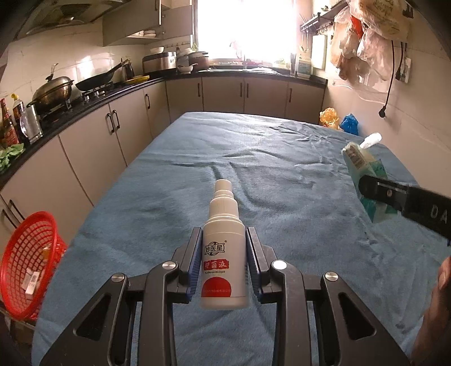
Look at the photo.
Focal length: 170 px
What width must the gripper clear to close on the white bottle at (224,262)? Tell me briefly.
Answer:
roughly 0.027 m
How far does the white bottle at (224,262) lie from the point of view of this shot? Tell me briefly.
Answer:
It's roughly 0.094 m from the lens.
